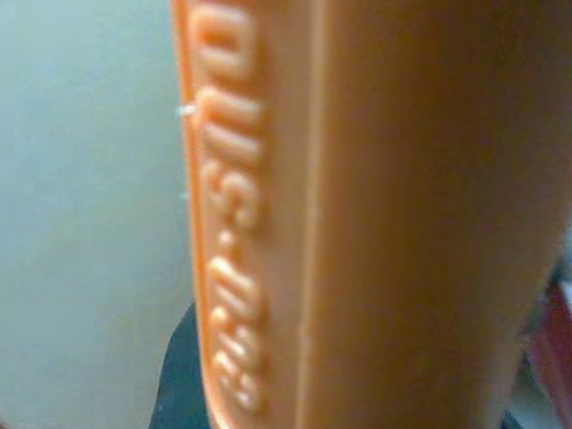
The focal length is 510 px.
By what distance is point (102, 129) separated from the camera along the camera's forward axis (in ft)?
1.59

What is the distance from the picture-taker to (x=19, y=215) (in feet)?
1.45

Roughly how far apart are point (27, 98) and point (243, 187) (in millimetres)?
448

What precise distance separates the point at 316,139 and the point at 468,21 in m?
0.02

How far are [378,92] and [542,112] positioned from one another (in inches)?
0.62

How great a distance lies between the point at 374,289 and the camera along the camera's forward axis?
2.05 inches

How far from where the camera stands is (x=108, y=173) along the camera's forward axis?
1.635 feet

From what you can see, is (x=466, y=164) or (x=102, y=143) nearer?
(x=466, y=164)

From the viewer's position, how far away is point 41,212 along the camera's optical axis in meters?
0.46

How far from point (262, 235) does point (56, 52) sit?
46.1cm

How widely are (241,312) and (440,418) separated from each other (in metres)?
0.03

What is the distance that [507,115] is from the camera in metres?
0.05

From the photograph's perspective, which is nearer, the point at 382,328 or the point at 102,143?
the point at 382,328

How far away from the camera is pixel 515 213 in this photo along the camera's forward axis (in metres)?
0.05

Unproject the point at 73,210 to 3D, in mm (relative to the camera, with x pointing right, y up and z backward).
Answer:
(-207, 3, -478)

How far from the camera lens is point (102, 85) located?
47.7cm

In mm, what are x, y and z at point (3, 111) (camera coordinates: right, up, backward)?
(-245, 89, -416)

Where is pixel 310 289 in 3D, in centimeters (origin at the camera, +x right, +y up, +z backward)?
(0.3, -0.8, -5.4)

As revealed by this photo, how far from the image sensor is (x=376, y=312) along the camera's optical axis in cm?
5.3

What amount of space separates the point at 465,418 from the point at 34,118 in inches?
18.21
